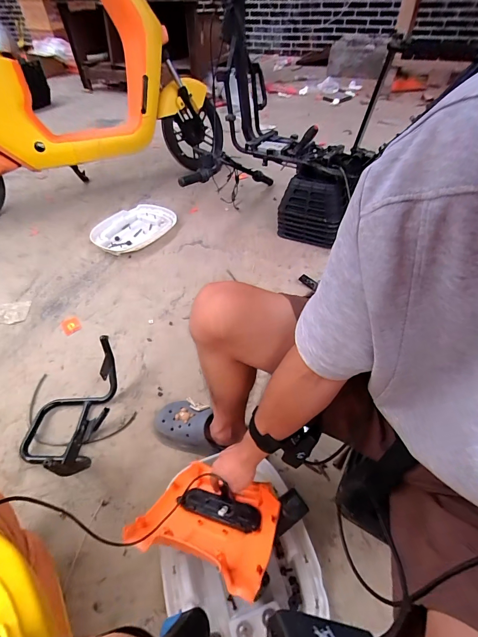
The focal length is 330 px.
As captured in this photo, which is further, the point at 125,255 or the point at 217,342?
the point at 125,255

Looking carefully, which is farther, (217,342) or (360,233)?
(217,342)

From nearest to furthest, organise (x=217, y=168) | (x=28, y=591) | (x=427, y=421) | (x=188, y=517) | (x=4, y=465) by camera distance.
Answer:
1. (x=28, y=591)
2. (x=427, y=421)
3. (x=188, y=517)
4. (x=4, y=465)
5. (x=217, y=168)

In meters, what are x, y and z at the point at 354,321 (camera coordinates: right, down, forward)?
(0.107, 0.003, 0.304)

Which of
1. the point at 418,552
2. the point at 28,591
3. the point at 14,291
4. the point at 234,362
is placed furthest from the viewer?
the point at 14,291

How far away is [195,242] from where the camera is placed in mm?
1372

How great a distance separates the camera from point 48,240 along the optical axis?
1424mm

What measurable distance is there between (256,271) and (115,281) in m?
0.522

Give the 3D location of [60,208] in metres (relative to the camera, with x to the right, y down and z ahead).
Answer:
(-0.891, -0.550, 1.636)

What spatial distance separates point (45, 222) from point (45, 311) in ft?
2.093

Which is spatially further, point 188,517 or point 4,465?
point 4,465

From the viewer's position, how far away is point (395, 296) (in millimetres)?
253

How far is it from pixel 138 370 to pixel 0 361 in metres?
0.430

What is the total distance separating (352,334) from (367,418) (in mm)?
204

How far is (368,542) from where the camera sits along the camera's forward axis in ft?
2.105

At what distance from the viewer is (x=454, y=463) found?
271 mm

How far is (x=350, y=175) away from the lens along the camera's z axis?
1.103 metres

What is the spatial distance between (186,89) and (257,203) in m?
0.704

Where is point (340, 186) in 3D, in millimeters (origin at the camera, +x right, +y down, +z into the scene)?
(368, -481, 1193)

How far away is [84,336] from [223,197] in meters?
0.982

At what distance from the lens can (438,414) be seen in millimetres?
303

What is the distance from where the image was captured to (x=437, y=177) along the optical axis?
20.3 cm

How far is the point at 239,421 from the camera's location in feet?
2.232
